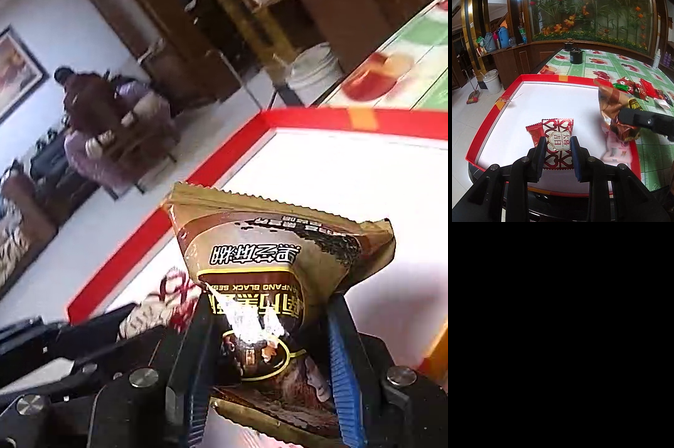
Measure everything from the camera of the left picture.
Along the viewing direction, how far away is point 411,125 (feet)?
around 0.8 feet
Please tell me the depth of the brown-gold snack packet at 278,268 as seen from the camera. I need it in feet.
around 0.4 feet
Looking at this photo, what's the depth of point 180,122 (feet)?
around 14.0 feet
Point 244,256 — depth (feet)?
around 0.4 feet
